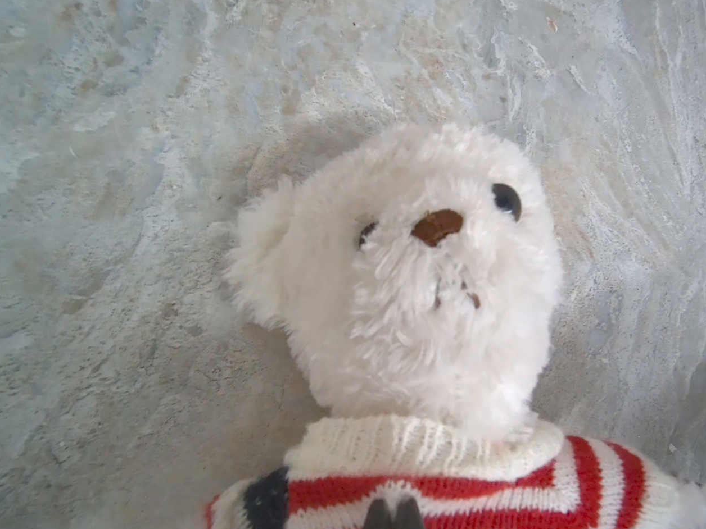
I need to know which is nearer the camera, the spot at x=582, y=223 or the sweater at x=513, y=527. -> the sweater at x=513, y=527
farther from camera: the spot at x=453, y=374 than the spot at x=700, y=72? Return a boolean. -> false
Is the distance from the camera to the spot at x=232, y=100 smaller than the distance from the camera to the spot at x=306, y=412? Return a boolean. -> false
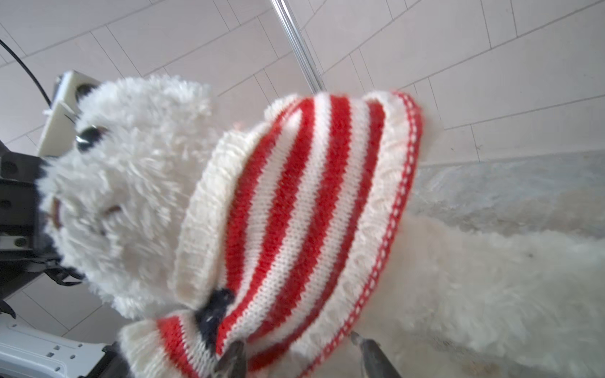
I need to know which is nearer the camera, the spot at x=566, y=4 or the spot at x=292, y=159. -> the spot at x=292, y=159
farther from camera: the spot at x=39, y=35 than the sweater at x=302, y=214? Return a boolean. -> true
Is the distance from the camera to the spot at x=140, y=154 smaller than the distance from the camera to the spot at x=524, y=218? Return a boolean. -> true
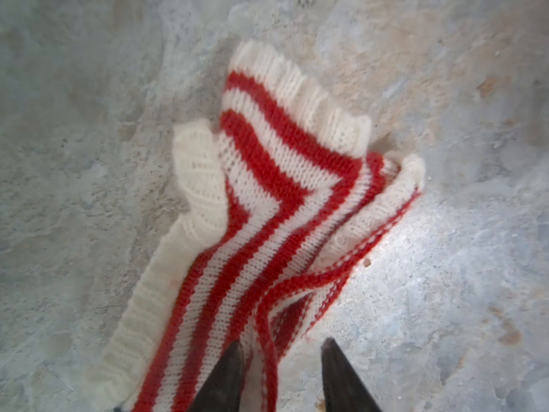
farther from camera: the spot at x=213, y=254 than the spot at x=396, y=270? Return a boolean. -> false
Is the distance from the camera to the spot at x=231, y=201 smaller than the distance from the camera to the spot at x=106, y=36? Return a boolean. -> true
